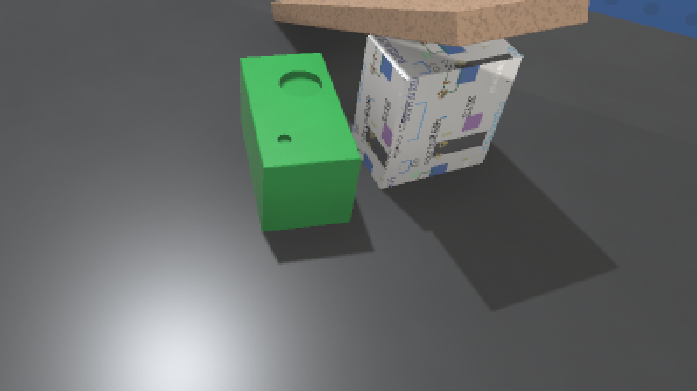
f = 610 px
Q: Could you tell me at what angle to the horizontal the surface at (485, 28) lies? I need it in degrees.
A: 62 deg
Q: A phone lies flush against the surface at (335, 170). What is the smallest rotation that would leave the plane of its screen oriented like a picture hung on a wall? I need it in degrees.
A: 1 deg
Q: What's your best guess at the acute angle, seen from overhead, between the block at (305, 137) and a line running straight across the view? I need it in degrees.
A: 76 deg
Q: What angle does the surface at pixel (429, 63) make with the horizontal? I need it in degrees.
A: 1 deg
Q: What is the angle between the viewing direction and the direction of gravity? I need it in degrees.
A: 43 deg
